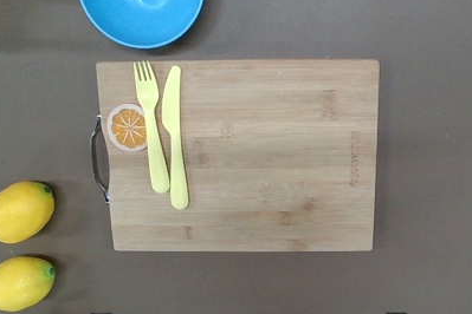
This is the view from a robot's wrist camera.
A gripper closing on the orange seen at x=127, y=132 needs an opening of about 46 millimetres.
In this image, the depth of the cutting board seen at x=282, y=132 is roughly 547 millimetres.
